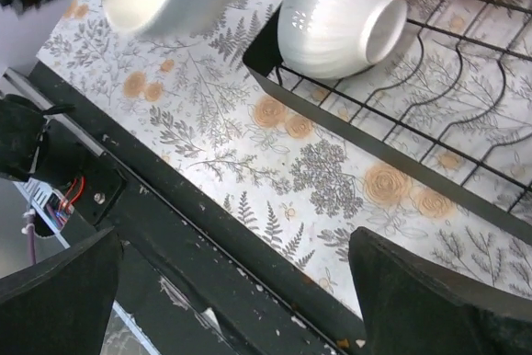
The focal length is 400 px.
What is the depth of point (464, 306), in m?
0.075
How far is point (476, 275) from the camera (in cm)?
30.1
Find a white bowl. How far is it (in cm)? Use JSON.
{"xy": [345, 7], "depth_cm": 29.3}
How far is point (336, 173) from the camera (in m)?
0.375
